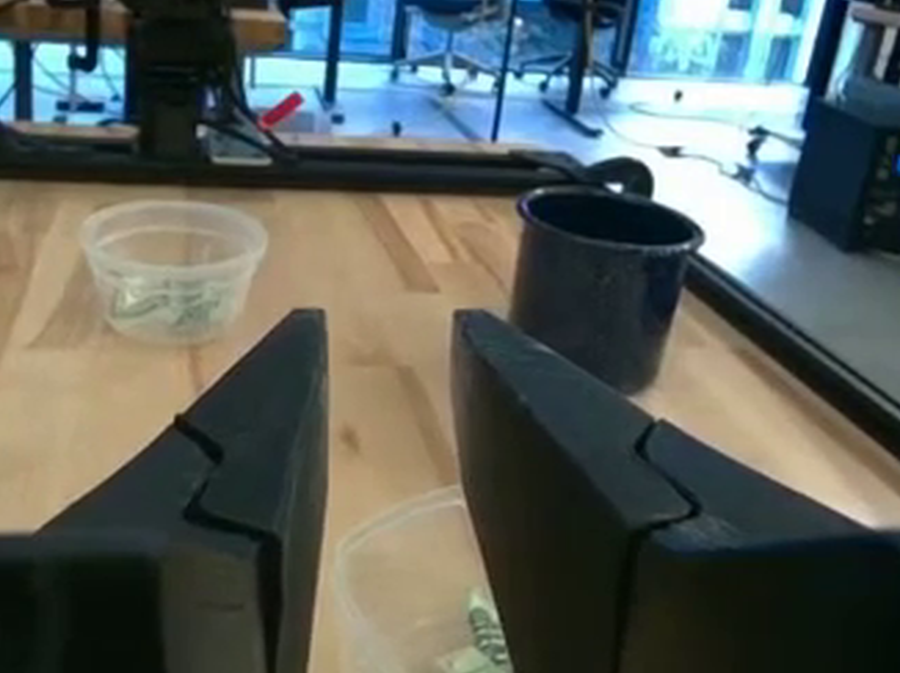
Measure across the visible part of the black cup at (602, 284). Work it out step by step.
True size ≈ 8.6 cm
Edges: (517, 256), (674, 308)
Apparent size = sqrt((674 - 517)^2 + (308 - 256)^2) = 165 px
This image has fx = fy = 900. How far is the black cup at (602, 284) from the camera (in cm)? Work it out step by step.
Depth = focal length * true size / apparent size = 900 * 8.6 / 165 = 46.9 cm
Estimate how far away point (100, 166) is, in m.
0.732
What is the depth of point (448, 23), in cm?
429.4
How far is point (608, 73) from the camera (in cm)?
454.7
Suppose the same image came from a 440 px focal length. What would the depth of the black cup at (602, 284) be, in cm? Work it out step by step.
Depth = focal length * true size / apparent size = 440 * 8.6 / 165 = 22.9 cm
